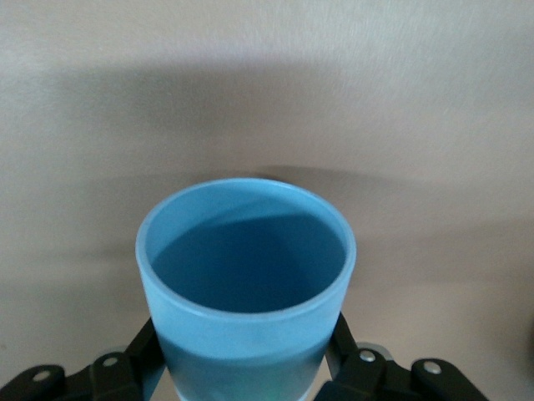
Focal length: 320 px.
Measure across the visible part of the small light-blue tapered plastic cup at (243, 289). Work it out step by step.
Actual size ≈ 6.5 cm
Opposite edges: (144, 289), (346, 289)
Apparent size = 346 − 144 = 202 px
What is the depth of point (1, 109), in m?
0.15
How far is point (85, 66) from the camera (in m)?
0.14
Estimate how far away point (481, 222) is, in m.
0.17
